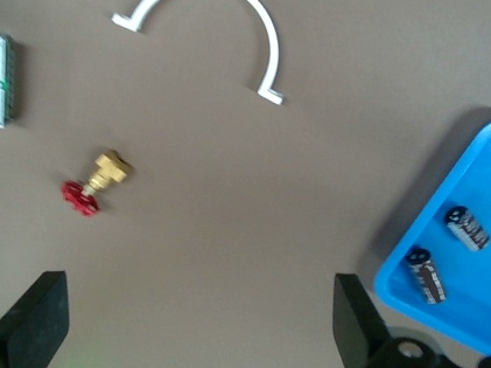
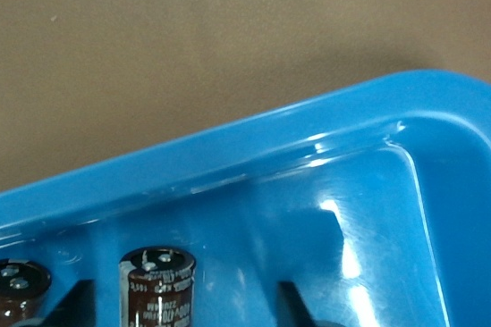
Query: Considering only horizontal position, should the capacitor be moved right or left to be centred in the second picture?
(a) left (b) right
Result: b
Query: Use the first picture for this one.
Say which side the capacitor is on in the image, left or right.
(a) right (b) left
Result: a
